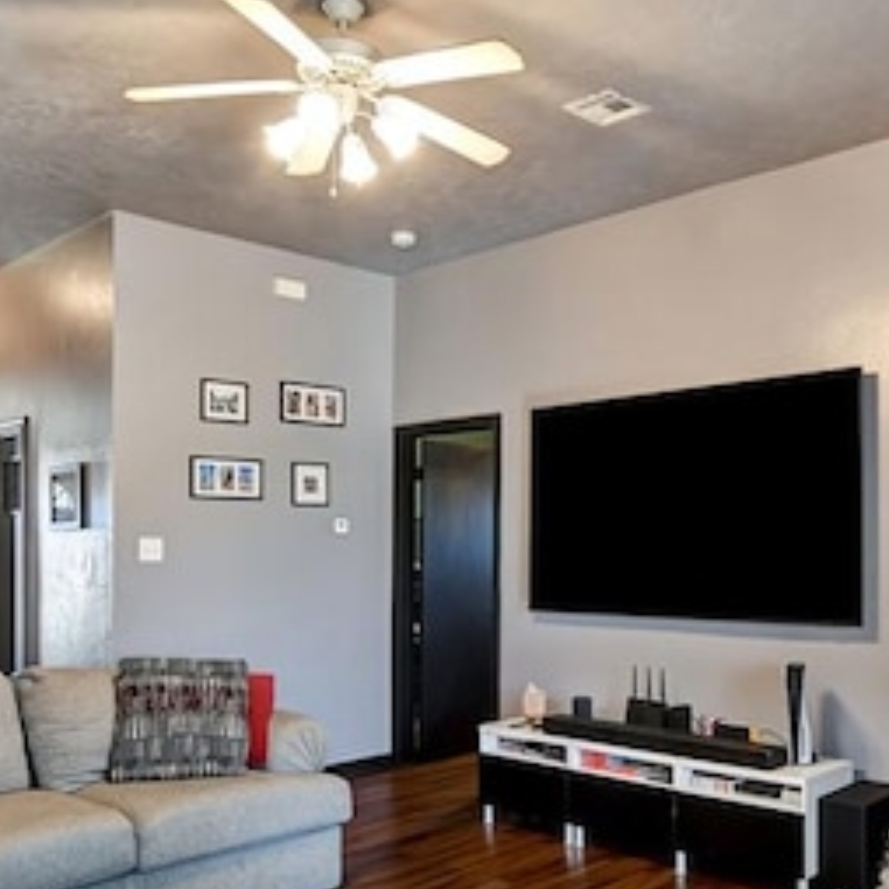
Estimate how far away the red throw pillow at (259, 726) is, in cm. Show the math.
Endpoints: (261, 670), (261, 770)
True size ≈ 35.3 cm
Apparent size = 770 - 670 = 100 px
Focal length ≈ 1010 px
Depth = focal length × true size / apparent size = 1010 × 35.3 / 100 = 356.5 cm
